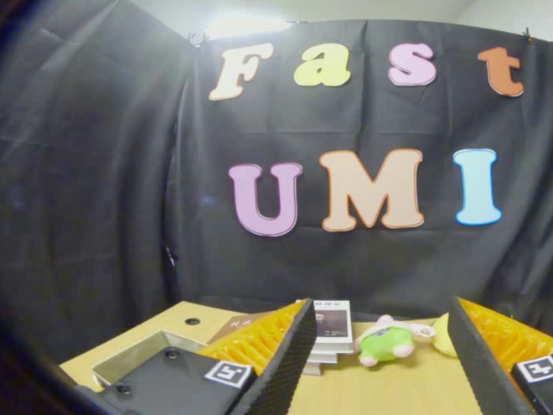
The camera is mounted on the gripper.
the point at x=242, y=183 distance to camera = 110 cm.
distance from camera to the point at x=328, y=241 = 98 cm.
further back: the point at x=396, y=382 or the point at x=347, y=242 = The point at x=347, y=242.
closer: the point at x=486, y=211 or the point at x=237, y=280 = The point at x=486, y=211.
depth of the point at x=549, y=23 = 45 cm.
